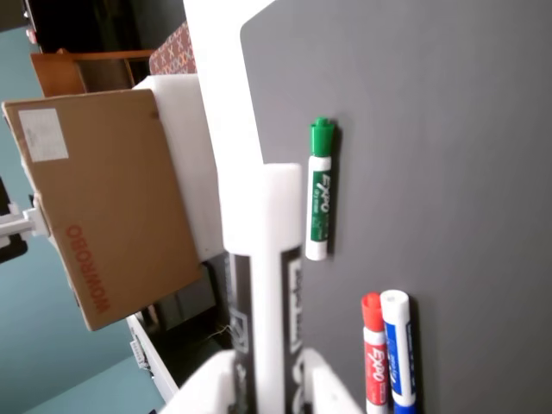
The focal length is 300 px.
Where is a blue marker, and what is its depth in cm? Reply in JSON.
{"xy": [398, 354], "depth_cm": 21.7}
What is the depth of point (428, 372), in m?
0.223
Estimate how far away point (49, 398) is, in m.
2.850
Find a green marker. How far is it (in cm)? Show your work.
Location: (319, 191)
Edges: (316, 260), (322, 117)
Size in the image = √((322 - 316)² + (260 - 117)²) = 143 px
Physical size ≈ 12.1 cm
Distance = focal length × physical size / size in the image = 300 × 12.1 / 143 = 25.4 cm
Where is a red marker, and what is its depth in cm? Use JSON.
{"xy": [373, 363], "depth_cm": 24.1}
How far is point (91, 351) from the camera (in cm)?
305.8
